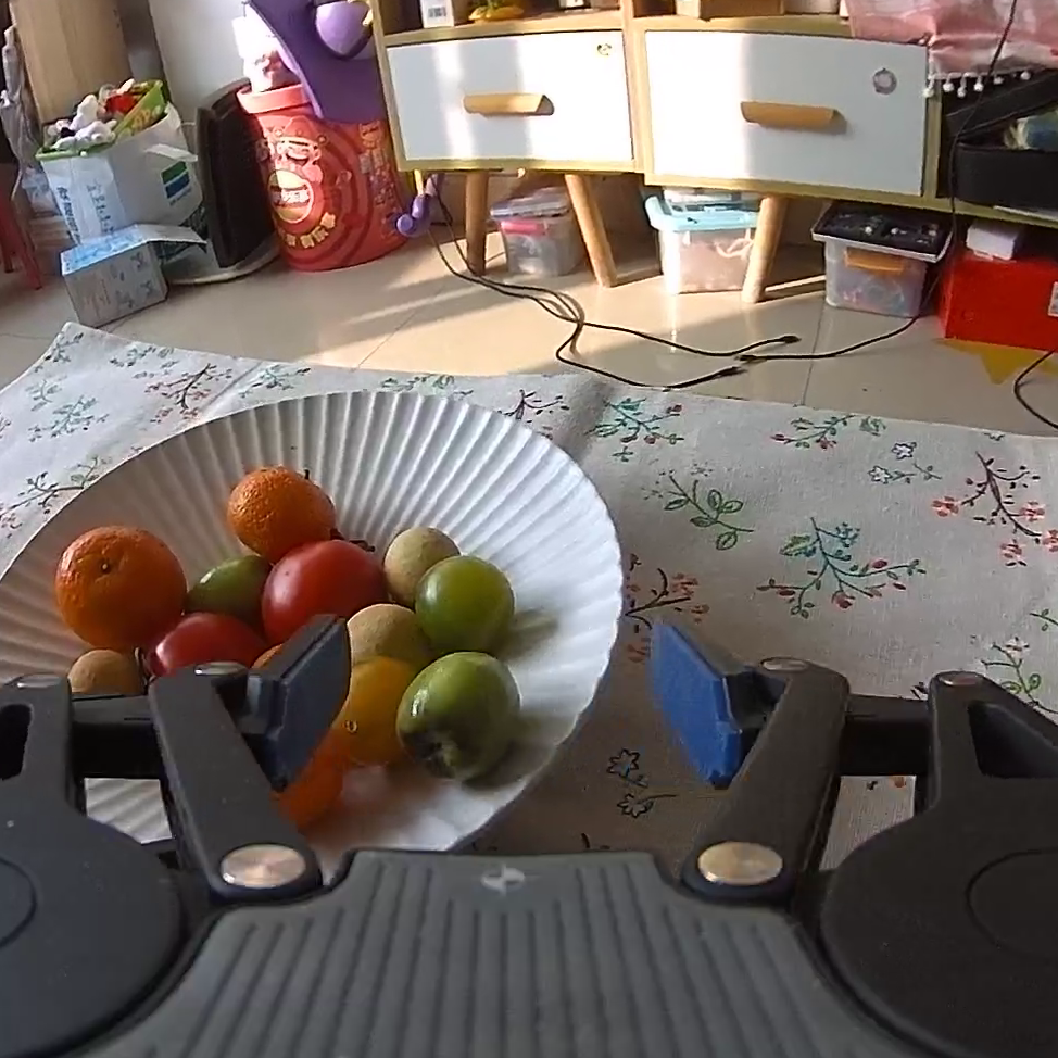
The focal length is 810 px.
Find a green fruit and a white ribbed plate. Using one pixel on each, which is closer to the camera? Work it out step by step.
Green fruit: at (461, 706), depth ≈ 16.7 cm
White ribbed plate: at (400, 461), depth ≈ 28.8 cm
Depths: 16.7 < 28.8
Answer: green fruit
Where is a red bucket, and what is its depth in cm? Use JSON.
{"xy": [334, 186], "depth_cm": 131.6}
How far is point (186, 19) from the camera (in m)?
1.500
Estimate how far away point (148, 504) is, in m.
0.283
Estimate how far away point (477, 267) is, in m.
1.278
